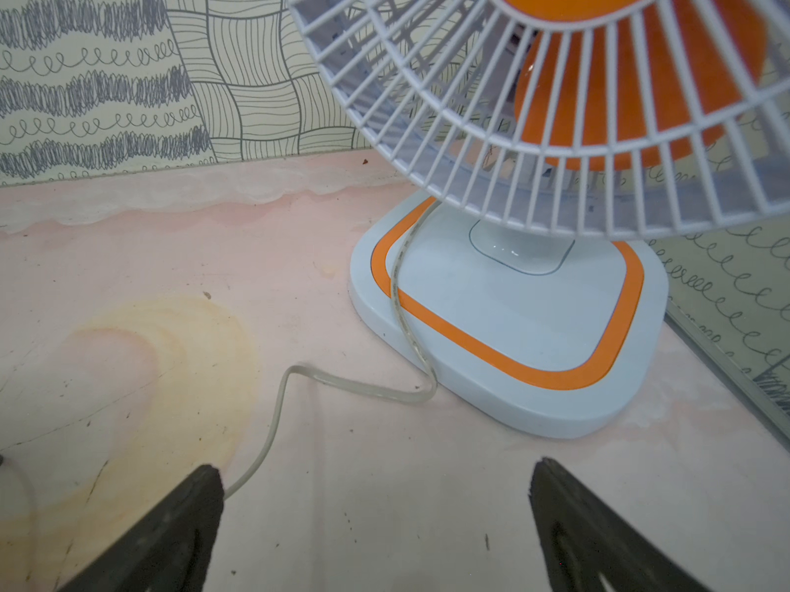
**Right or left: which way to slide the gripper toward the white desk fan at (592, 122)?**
right

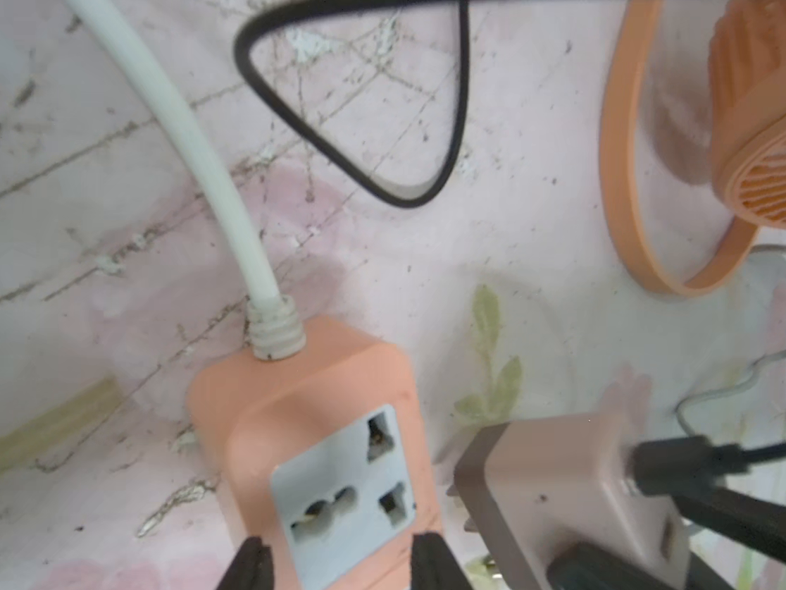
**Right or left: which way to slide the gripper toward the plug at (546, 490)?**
right

